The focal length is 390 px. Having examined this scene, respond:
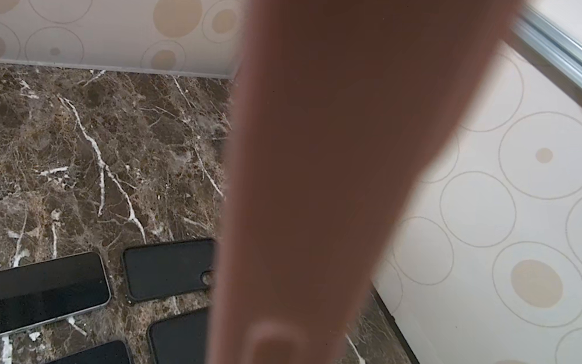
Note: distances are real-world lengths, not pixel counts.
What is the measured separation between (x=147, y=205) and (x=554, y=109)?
1.824 feet

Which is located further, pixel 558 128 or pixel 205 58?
pixel 205 58

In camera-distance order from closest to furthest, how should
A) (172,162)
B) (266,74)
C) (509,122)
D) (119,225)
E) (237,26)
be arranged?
(266,74) < (119,225) < (509,122) < (172,162) < (237,26)

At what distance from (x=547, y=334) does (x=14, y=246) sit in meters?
0.685

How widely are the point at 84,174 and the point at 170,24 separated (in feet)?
1.240

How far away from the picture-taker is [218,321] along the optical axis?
0.050 metres

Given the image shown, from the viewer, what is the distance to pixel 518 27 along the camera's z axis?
0.517 metres

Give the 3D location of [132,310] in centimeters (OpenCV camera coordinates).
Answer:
(-20.0, 15.0, 47.1)

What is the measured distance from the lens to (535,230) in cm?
57.1

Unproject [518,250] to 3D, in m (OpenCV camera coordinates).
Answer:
(0.300, 0.084, 0.588)

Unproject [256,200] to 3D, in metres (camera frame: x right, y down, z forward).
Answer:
(-0.004, 0.002, 0.041)

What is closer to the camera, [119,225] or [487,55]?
[487,55]

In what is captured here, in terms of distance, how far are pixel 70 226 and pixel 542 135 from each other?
24.57 inches

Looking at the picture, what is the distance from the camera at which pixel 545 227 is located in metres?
0.562

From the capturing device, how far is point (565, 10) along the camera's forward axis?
0.518 m

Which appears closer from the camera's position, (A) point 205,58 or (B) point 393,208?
(B) point 393,208

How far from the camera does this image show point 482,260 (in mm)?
624

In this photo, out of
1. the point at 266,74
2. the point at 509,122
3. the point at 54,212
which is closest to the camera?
the point at 266,74

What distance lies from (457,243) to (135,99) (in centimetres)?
58.7

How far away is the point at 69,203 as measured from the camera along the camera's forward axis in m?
0.505

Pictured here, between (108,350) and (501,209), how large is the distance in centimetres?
54.3

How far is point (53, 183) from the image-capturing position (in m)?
0.509

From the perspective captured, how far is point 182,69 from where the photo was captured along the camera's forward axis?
877mm
